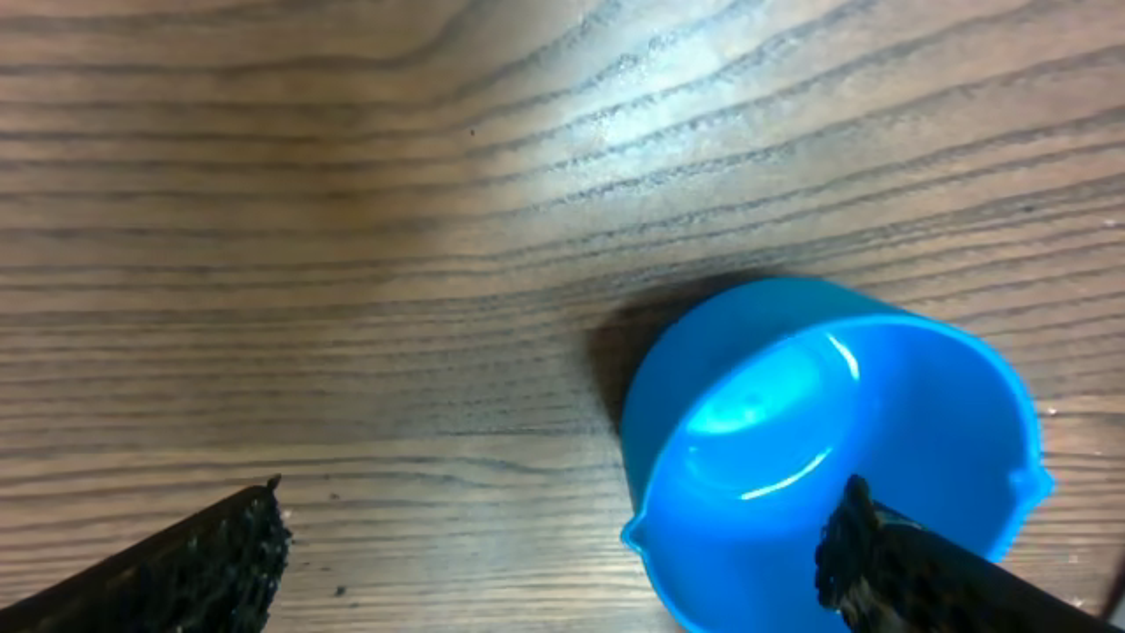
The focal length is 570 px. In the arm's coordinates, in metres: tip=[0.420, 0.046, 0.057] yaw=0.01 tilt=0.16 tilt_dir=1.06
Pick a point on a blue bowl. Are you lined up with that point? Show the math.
Blue bowl: pixel (805, 385)
Spot straight below the gripper: (542, 367)
Gap right in the picture ≈ 0.075 m
Gap up in the picture ≈ -0.006 m
Picture right, in the arm's axes = (cos(yaw), sin(yaw)) = (cos(0.01), sin(0.01)) = (1.000, 0.010)
Picture up, in the arm's axes = (-sin(yaw), cos(yaw)) = (-0.010, 1.000)
Move = gap right × picture right + gap up × picture up = 0.075 × (1.000, 0.010) + (-0.006) × (-0.010, 1.000) = (0.075, -0.005) m
Target = tip + move = (0.420, 0.046) + (0.075, -0.005) = (0.495, 0.041) m
Length of the move = √(0.075² + (-0.005)²) = 0.075 m
Lined up (within 0.02 m)? 0.075 ≥ 0.02, so no
